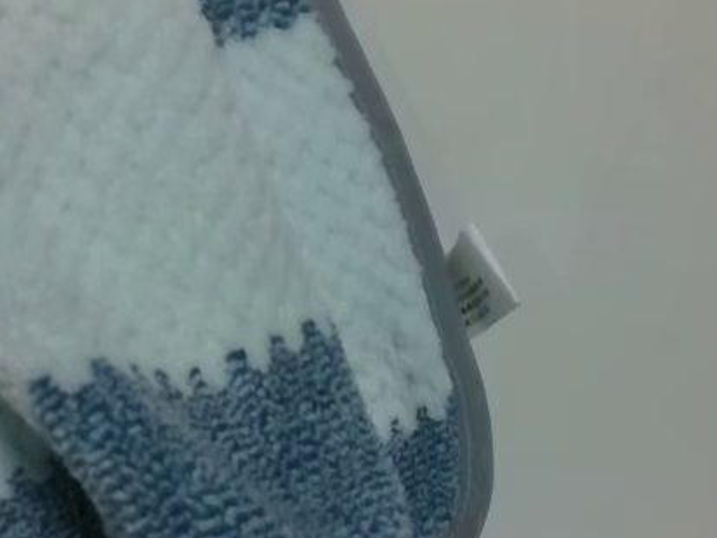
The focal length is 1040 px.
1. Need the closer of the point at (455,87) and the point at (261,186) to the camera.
The point at (261,186).
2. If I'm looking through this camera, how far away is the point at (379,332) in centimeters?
22 cm.
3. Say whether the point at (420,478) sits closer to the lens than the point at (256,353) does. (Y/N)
N.
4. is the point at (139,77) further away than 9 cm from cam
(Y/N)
Y.
